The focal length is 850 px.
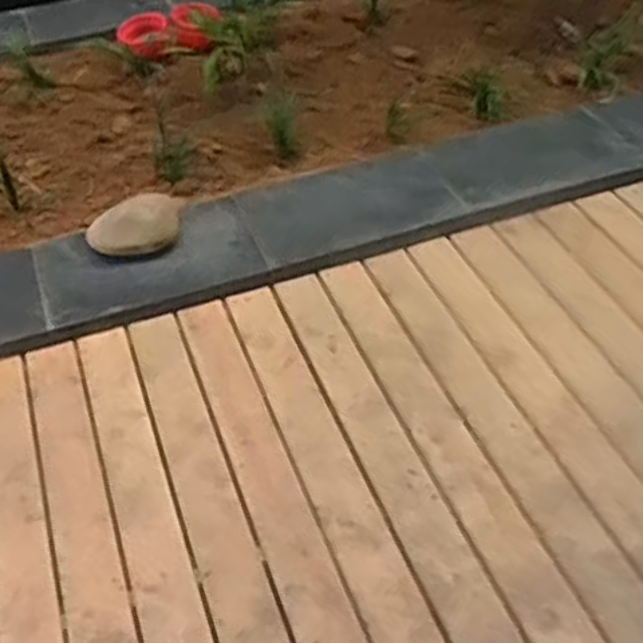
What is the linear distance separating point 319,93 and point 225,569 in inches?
54.95

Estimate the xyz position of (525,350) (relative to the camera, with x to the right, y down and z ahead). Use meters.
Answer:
(0.390, 0.053, 1.670)

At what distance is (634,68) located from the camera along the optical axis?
2.30 metres

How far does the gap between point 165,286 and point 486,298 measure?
2.248 ft

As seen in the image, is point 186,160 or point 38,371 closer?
point 38,371

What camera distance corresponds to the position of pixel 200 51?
2.31 metres

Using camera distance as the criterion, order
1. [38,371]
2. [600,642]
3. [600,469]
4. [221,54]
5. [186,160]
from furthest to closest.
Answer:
[221,54] > [186,160] > [38,371] > [600,469] > [600,642]

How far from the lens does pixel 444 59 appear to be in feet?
7.92

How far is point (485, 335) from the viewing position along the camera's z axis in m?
1.70

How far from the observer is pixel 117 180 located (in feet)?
7.00

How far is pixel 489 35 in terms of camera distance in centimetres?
242.0

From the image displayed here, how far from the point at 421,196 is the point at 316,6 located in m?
1.02

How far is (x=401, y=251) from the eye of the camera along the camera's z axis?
6.183 feet

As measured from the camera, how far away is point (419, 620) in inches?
51.72

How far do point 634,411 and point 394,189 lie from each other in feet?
2.40

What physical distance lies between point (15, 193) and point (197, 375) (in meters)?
0.77

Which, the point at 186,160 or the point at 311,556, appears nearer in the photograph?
the point at 311,556

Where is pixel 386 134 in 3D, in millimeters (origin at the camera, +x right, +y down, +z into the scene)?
(169, -489, 2197)

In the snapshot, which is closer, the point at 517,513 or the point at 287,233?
the point at 517,513

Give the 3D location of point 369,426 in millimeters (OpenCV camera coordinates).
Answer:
(83, 187, 1552)

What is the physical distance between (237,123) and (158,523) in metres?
1.15

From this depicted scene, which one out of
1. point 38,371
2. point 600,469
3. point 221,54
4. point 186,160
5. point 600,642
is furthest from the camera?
point 221,54

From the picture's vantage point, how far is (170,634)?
4.325 ft
